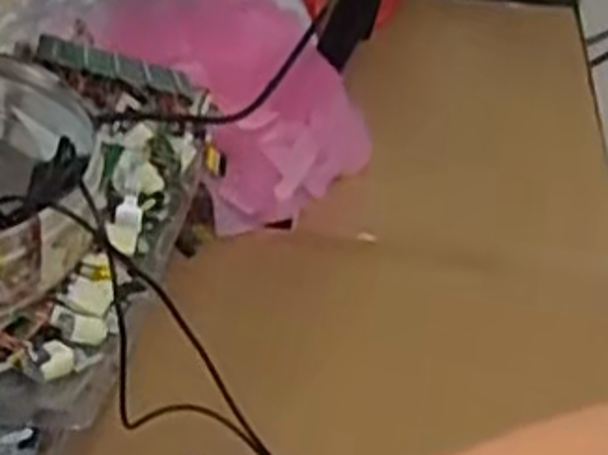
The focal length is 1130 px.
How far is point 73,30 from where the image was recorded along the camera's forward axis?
123.9 centimetres

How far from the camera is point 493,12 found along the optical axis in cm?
178.3

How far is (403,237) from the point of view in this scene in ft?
3.593

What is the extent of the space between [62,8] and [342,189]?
0.396m

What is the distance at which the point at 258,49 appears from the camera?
4.087ft

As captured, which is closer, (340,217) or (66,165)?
(66,165)

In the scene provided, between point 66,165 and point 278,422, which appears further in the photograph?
point 278,422

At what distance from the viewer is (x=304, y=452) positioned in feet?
4.255

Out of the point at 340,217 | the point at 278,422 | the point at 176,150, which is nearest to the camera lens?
the point at 176,150

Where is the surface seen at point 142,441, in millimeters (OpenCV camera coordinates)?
(-115, 153, 797)

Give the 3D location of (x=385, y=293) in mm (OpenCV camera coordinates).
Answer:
(81, 67, 1137)

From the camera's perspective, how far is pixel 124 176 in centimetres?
85.6

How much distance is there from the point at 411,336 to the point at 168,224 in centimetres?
41.8

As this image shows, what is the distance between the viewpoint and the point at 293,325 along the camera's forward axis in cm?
118.4

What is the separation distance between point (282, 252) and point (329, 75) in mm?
201

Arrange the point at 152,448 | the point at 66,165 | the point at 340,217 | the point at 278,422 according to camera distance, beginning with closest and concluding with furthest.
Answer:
the point at 66,165 < the point at 152,448 < the point at 340,217 < the point at 278,422

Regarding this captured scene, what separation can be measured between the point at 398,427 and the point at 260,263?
286 millimetres

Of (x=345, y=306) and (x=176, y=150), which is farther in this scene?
(x=345, y=306)

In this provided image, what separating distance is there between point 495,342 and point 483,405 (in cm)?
10.7

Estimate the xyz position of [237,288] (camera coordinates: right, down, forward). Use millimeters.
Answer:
(-67, 61, 1139)

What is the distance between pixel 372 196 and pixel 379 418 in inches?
11.21

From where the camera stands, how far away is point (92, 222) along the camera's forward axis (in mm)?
669

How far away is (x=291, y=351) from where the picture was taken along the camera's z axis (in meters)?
1.208
